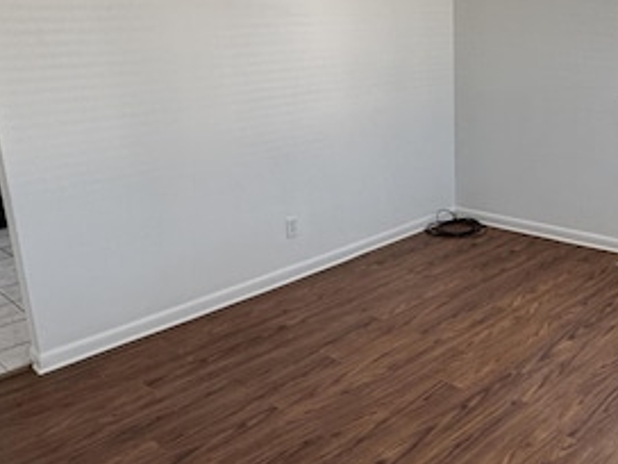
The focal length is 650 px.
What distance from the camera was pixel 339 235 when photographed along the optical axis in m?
4.31

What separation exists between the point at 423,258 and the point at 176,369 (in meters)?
1.83

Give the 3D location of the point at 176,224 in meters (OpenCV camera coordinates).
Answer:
(-0.66, -0.05, 3.52)

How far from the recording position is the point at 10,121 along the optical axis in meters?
2.91

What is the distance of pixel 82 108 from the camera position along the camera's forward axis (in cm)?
309

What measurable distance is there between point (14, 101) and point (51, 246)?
0.66 metres

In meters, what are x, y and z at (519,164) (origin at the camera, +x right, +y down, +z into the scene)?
(1.51, -0.48, 4.47)

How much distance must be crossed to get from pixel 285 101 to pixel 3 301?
2046 millimetres

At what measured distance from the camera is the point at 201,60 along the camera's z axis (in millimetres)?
3426

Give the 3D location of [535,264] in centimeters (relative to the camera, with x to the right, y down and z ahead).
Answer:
(144, 20, 397)

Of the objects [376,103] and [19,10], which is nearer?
[19,10]

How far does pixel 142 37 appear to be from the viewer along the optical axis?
320 centimetres

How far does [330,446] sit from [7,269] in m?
3.15

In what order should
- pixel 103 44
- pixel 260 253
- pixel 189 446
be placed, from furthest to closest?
1. pixel 260 253
2. pixel 103 44
3. pixel 189 446

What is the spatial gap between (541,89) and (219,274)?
239cm

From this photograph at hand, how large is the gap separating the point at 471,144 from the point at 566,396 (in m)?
2.55

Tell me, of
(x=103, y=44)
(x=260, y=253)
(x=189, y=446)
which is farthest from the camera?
(x=260, y=253)

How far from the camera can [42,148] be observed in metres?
3.02

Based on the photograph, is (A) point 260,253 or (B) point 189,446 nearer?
(B) point 189,446

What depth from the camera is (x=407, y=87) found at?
444 cm

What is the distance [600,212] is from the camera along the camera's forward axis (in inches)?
160

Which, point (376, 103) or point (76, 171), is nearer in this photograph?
point (76, 171)

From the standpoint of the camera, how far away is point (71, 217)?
317 cm
